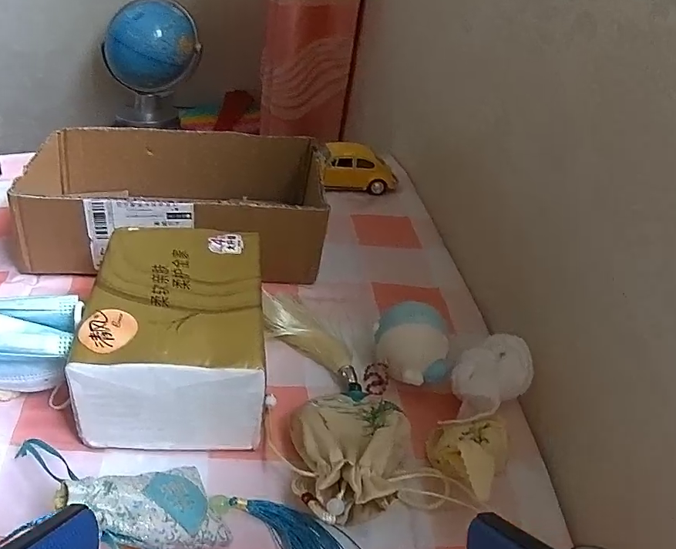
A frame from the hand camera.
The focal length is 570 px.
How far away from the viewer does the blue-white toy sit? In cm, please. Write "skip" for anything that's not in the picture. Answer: 33.3cm
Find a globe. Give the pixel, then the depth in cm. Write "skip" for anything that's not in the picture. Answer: (150, 48), 107.6cm
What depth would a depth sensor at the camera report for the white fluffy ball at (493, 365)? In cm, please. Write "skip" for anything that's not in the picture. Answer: 33.3cm
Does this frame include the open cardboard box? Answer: yes
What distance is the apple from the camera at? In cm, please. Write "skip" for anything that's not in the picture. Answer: skip
